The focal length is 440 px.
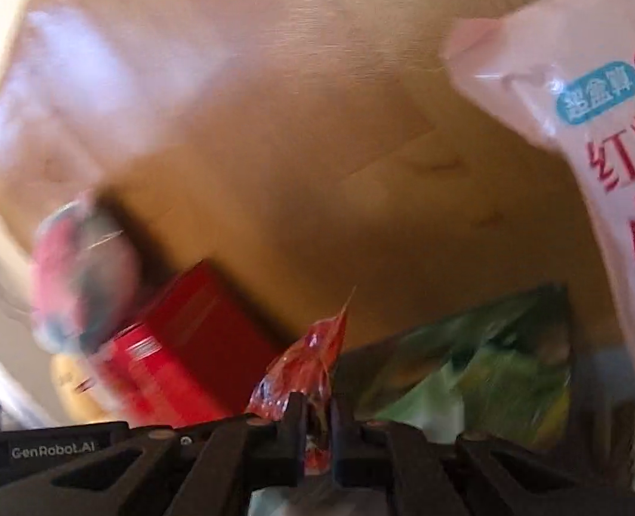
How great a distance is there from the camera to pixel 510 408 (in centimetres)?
18.4

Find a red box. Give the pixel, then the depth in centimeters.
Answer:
[184,345], 38.2 centimeters

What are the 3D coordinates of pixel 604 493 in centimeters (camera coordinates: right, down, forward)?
(4.7, 3.7, 5.3)

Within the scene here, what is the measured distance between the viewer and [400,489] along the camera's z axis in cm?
6.5

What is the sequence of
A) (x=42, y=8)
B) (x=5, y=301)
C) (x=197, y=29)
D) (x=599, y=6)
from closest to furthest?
(x=599, y=6), (x=197, y=29), (x=42, y=8), (x=5, y=301)

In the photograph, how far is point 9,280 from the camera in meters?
0.723

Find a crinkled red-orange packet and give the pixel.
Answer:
(310, 357)

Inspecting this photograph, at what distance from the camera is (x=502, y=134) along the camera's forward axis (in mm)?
243

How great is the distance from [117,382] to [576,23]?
18.90 inches

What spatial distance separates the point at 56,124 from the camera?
41.0cm

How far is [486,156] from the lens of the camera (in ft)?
0.845

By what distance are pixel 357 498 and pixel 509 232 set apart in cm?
20.2

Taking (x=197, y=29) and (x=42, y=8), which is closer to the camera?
(x=197, y=29)

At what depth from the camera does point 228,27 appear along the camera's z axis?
27.4 centimetres

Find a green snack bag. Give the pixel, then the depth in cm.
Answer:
[477, 368], 22.9 cm

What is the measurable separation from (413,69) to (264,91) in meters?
0.108

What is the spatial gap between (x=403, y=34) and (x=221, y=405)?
0.337 m

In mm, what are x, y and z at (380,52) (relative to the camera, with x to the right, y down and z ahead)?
(37, -123, 242)

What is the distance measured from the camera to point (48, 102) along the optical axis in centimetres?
39.5

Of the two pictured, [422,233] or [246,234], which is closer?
[422,233]
